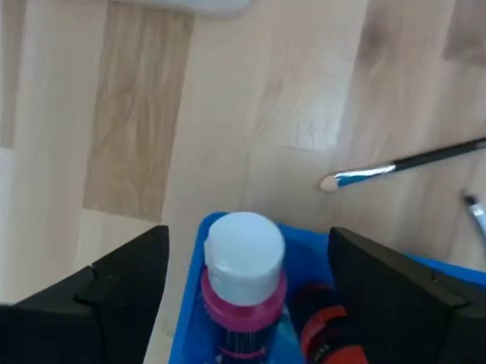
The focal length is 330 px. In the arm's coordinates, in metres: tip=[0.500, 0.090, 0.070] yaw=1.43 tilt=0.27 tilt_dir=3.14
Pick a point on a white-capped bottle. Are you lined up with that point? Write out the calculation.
White-capped bottle: at (243, 278)
Spot straight below the gripper: (250, 236)
Gap right in the picture ≈ -0.002 m
Gap up in the picture ≈ -0.011 m
Picture right, in the arm's axes = (cos(yaw), sin(yaw)) = (cos(1.43), sin(1.43)) = (0.140, 0.990)
Picture up, in the arm's axes = (-sin(yaw), cos(yaw)) = (-0.990, 0.140)
Move = gap right * picture right + gap up * picture up = -0.002 * (0.140, 0.990) + (-0.011) * (-0.990, 0.140) = (0.011, -0.004) m
Target = tip + move = (0.500, 0.090) + (0.011, -0.004) = (0.511, 0.086) m
Distance to move = sqrt(0.011^2 + (-0.004)^2) = 0.012 m
Lined up (within 0.02 m)? 0.012 < 0.02, so yes
